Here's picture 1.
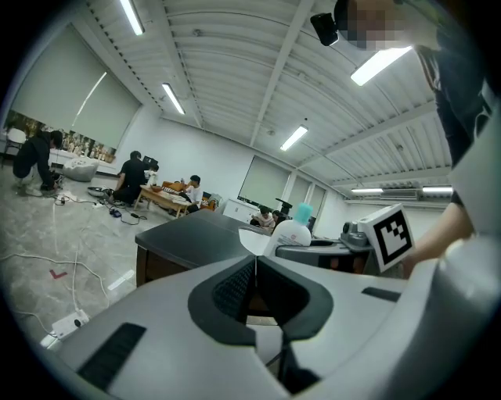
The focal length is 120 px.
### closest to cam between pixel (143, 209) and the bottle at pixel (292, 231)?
The bottle at pixel (292, 231)

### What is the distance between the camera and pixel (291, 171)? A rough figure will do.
14 ft

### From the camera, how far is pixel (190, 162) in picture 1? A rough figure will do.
12 ft

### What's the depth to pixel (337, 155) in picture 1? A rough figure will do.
9 ft

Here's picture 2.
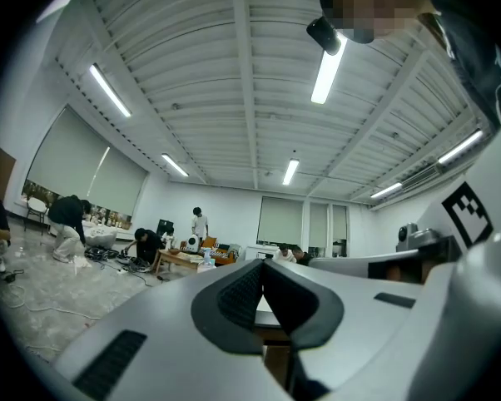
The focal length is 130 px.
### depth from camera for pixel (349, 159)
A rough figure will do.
8 ft

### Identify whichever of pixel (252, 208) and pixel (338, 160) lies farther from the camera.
Pixel (252, 208)

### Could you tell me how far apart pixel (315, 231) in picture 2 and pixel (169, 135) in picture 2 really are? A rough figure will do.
17 ft

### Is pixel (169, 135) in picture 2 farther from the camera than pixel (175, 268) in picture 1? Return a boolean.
True

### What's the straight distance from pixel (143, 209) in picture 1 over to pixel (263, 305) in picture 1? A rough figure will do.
9 ft

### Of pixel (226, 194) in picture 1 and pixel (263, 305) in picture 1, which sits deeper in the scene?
Pixel (226, 194) in picture 1

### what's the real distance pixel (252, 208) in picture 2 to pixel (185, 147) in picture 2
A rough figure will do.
9 ft

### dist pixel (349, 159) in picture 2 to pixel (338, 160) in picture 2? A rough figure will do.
1 ft

